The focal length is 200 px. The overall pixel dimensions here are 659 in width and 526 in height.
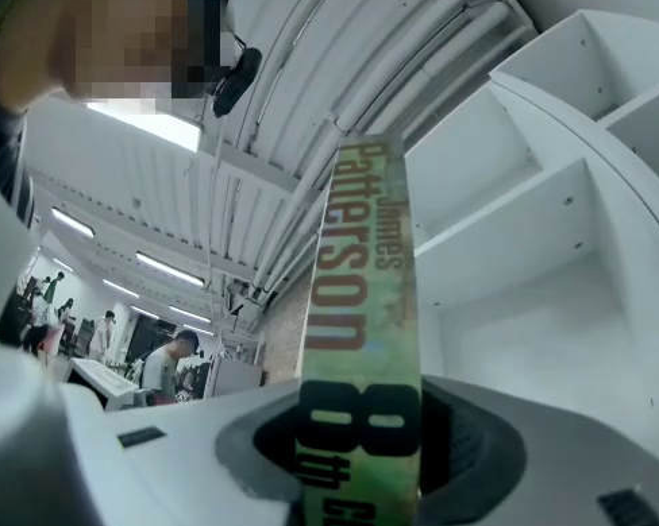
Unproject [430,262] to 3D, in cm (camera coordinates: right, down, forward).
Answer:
(16.0, -0.2, 30.0)

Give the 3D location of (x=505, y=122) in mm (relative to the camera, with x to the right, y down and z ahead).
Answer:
(375, -329, 300)

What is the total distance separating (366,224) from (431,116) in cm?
115.5

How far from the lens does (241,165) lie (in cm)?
151.5

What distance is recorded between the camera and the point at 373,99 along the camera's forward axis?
2.676 feet

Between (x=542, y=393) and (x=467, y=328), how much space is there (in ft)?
0.674

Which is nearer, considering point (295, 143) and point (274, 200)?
point (295, 143)

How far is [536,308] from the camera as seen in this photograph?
254 mm

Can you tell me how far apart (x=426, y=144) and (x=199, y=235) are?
3.014 metres

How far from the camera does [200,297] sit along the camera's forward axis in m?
3.975

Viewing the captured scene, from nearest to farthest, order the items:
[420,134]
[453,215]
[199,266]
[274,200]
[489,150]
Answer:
[489,150] → [453,215] → [420,134] → [274,200] → [199,266]

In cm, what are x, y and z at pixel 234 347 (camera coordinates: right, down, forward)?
(-140.1, 118.6, 274.3)

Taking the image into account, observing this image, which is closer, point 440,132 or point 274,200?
point 440,132

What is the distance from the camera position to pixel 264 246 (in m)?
2.639

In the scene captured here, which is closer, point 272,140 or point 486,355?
point 486,355

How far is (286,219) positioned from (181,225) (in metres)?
1.936

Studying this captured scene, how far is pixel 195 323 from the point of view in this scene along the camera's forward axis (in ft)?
14.840

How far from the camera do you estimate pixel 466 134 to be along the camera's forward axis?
14.27 inches

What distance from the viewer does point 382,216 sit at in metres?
0.089

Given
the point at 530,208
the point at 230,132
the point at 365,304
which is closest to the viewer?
the point at 365,304

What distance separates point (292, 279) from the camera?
8.313 feet

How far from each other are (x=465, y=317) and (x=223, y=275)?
3696 millimetres

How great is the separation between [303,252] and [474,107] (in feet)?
5.752
